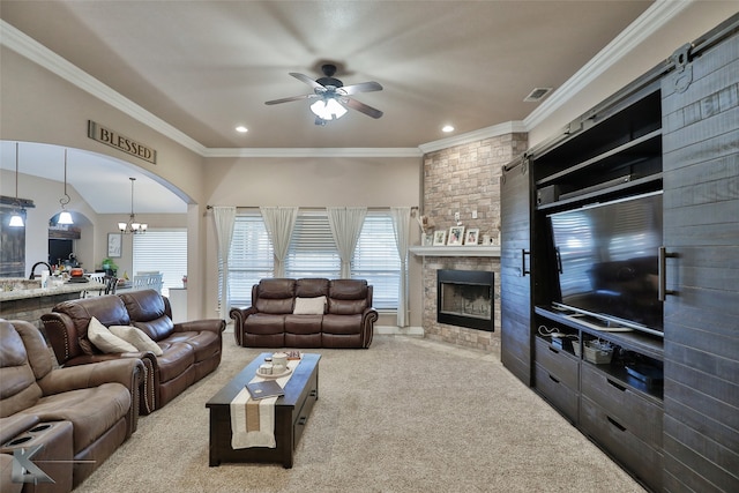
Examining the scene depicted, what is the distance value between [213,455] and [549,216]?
333 cm

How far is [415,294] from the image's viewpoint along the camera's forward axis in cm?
579

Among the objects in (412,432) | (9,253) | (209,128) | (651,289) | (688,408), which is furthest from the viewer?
(9,253)

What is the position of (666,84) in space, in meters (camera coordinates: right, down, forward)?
(1.62, -0.88, 1.88)

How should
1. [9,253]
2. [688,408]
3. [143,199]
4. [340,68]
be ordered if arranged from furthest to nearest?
1. [143,199]
2. [9,253]
3. [340,68]
4. [688,408]

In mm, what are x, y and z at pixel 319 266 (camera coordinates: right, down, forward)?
(-867, 339, 5973)

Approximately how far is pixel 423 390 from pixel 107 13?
4.06 m

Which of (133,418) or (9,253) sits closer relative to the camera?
(133,418)

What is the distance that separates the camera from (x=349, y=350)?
15.8 feet

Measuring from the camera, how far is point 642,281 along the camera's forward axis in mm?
2229

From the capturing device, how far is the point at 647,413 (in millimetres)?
2006

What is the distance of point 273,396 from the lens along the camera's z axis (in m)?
2.27

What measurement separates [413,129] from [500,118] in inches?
44.9

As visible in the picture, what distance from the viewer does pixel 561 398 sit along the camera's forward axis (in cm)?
290

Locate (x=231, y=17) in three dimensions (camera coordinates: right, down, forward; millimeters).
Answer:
(-1027, -1702, 2576)

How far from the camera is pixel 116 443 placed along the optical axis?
231 centimetres

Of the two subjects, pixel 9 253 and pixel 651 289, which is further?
pixel 9 253

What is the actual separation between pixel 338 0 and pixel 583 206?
8.58ft

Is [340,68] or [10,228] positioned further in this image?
[10,228]

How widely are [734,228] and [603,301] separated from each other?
123 centimetres

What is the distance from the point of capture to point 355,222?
5.83 m

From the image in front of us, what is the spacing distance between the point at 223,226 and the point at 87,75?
2864 mm

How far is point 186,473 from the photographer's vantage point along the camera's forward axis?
2.12 meters
